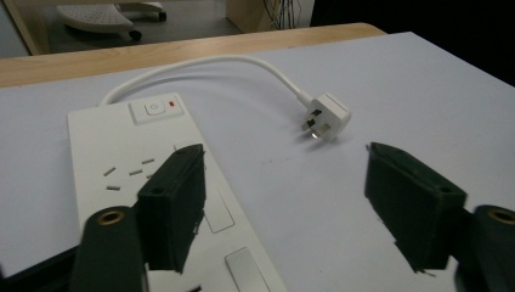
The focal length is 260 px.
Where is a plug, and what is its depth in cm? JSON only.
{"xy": [328, 113], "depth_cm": 23.0}
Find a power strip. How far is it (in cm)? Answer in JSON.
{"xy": [128, 134], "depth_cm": 18.8}
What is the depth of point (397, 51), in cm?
41.9
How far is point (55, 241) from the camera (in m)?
0.156
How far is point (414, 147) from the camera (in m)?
0.262
